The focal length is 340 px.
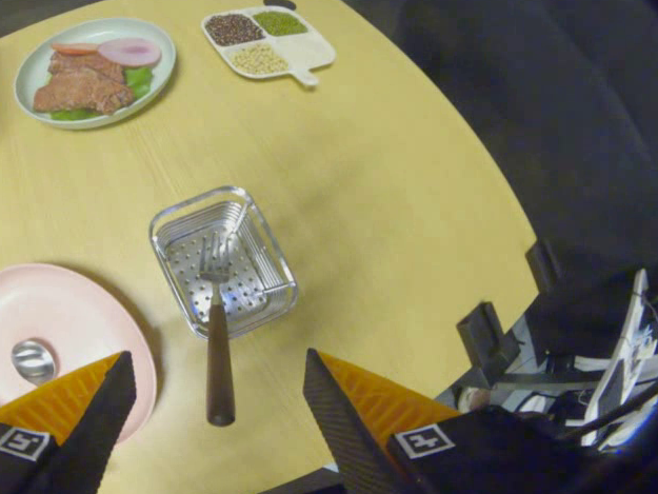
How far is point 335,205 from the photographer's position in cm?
36.6

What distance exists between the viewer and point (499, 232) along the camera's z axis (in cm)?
45.9

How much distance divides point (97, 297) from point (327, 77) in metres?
0.41

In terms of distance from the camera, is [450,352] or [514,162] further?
[514,162]

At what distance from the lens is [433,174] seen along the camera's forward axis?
43.3cm

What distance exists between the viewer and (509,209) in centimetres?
48.1

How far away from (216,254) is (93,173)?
0.522 feet

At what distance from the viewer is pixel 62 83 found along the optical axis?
0.776 ft

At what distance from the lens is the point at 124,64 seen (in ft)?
0.91

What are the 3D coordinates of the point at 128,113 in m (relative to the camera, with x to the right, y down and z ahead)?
(-0.196, -0.159, 0.283)

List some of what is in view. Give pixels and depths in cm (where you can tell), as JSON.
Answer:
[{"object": "square wire cutlery holder", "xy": [257, 292]}, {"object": "round yellow wooden table", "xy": [369, 181], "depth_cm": 39.1}]

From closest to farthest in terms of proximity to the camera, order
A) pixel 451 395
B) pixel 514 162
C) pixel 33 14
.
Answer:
pixel 33 14 → pixel 514 162 → pixel 451 395

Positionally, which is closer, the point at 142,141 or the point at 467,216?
the point at 142,141

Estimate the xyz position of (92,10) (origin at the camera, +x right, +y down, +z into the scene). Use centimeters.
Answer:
(-31.9, -41.6, 30.2)

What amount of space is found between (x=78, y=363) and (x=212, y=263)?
0.16m

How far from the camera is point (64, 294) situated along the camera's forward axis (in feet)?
0.76

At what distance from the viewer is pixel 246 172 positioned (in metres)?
0.34

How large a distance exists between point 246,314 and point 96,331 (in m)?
0.14
